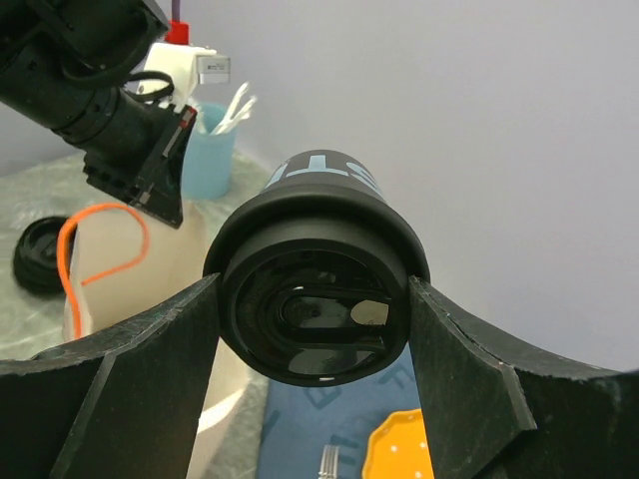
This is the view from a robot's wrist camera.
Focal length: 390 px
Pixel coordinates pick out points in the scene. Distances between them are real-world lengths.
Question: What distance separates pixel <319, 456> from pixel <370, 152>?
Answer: The distance is about 51.3 cm.

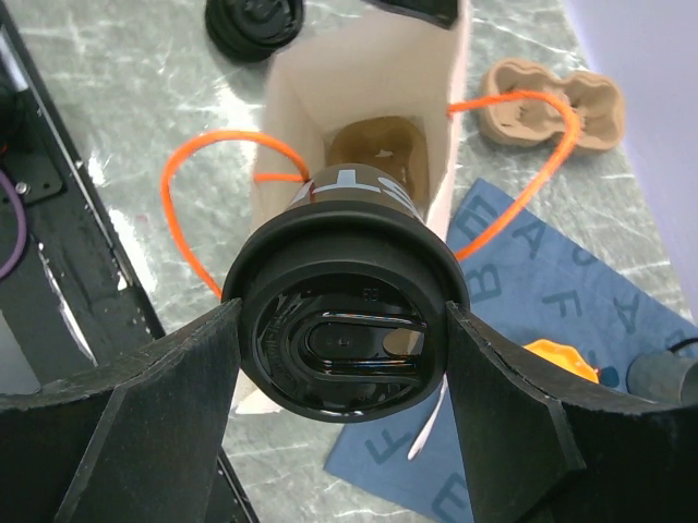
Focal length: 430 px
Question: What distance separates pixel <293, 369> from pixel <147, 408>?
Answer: The distance is about 6.7 cm.

